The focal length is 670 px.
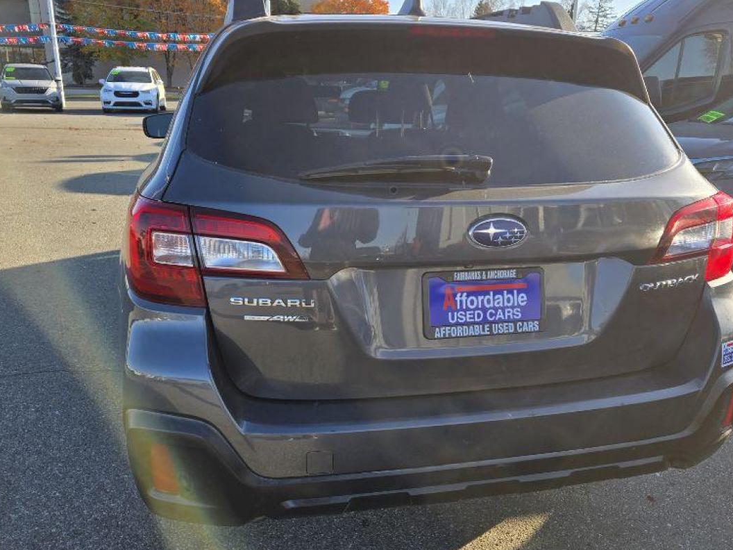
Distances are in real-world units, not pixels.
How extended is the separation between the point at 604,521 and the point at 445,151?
1.62 metres

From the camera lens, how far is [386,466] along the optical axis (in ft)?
6.08

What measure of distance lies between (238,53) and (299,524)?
174cm

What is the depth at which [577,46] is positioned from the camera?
2260 mm

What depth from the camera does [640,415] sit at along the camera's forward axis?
2000mm

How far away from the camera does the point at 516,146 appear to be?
2.02 meters

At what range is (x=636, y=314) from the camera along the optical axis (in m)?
2.01

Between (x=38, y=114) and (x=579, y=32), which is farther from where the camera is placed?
(x=38, y=114)

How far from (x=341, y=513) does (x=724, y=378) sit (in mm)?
1279

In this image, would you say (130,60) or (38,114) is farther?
(130,60)

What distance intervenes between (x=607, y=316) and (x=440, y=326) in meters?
0.52

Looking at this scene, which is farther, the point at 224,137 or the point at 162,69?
the point at 162,69

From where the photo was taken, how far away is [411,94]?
7.11 feet

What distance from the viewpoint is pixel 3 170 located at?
10893mm

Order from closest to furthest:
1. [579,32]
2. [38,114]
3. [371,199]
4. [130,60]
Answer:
[371,199] < [579,32] < [38,114] < [130,60]

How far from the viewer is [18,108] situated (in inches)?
1023

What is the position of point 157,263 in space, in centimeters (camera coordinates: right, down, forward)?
(-57, -3, 188)

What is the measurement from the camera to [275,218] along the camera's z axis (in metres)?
1.79

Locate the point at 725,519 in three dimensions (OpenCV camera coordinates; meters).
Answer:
(1.41, 0.96, 2.56)

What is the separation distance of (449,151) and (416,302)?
462 millimetres

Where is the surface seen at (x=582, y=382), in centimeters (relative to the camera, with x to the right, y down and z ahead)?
(66, 33, 202)

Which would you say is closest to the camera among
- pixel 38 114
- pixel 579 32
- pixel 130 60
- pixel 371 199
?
pixel 371 199

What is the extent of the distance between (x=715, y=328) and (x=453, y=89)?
1.13 meters
